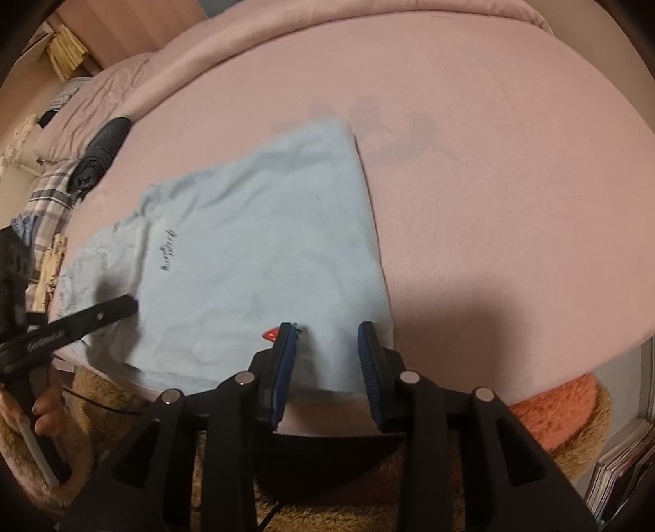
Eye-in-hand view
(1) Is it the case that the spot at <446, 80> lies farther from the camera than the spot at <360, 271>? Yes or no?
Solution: Yes.
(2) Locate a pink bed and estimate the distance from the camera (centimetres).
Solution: <491, 172>, 13 cm
